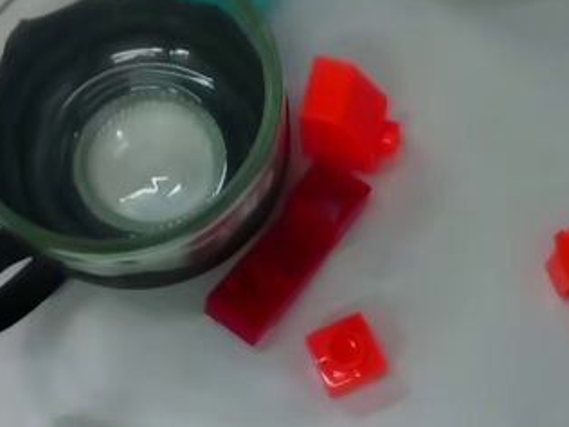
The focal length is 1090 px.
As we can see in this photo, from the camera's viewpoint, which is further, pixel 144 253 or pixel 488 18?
pixel 488 18

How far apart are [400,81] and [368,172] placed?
28 millimetres

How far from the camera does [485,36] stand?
301 millimetres

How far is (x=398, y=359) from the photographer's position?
0.278 m

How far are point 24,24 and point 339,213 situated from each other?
0.305 feet

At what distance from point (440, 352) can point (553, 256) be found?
1.49 inches

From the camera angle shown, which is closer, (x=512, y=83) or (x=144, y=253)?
(x=144, y=253)

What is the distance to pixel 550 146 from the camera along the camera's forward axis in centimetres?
29.1

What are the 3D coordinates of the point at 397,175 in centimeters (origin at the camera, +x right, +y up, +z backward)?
(3.0, 1.0, -29.2)

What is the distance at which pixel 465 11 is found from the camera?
0.997ft

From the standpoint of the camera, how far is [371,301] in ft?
0.928

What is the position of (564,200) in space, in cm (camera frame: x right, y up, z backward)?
(7.4, 0.3, -28.7)

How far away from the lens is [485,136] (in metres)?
0.293

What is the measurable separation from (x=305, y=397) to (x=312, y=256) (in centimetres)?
3.6

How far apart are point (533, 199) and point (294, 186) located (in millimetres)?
64

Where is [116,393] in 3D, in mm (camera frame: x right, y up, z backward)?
(-43, -46, -280)

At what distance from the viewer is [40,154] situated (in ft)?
0.941

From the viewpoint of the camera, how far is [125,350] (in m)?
0.283

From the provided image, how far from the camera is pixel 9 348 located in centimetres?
28.6
